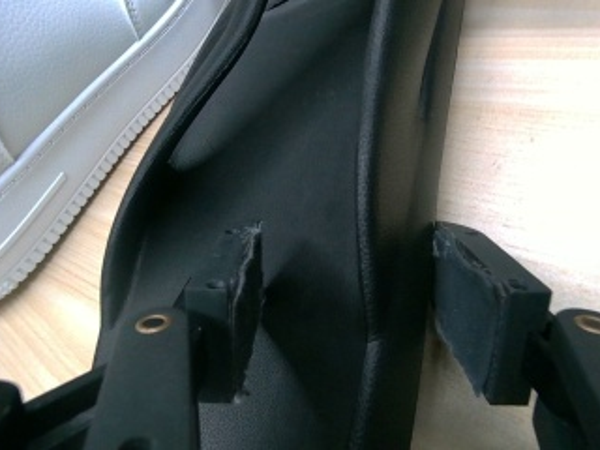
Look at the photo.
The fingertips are 1.6 centimetres off the work surface.
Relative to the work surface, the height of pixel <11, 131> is 4.7 centimetres.
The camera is 11.2 centimetres above the work surface.
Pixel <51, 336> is 0.0 centimetres above the work surface.
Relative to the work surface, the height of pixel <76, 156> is 2.0 centimetres.
